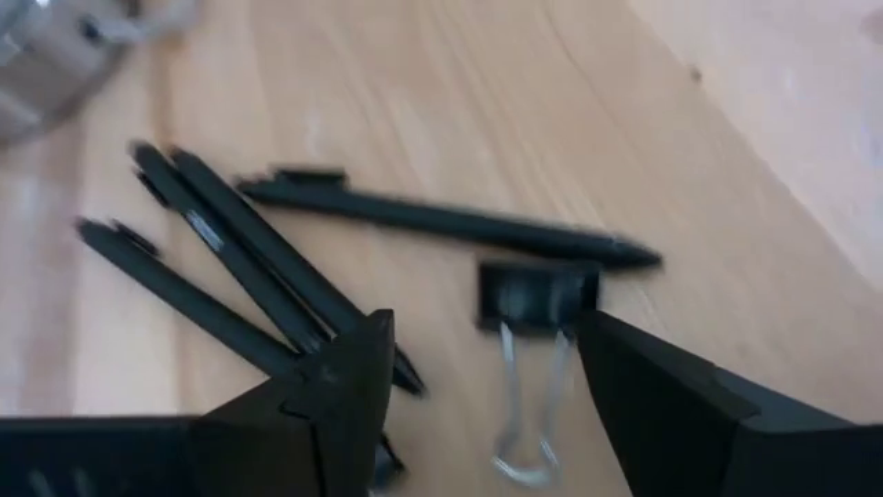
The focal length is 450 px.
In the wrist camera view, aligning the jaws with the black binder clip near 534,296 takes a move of 1.3 centimetres to the right and 0.3 centimetres up.
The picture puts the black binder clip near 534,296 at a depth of 11.8 centimetres.
